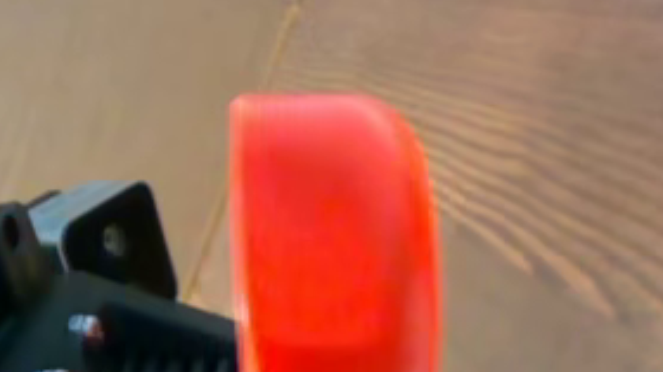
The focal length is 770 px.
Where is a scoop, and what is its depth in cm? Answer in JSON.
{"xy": [332, 209], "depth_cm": 9.5}
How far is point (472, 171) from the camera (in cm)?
49.1
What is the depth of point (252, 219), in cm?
9.4
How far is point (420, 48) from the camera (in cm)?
57.3
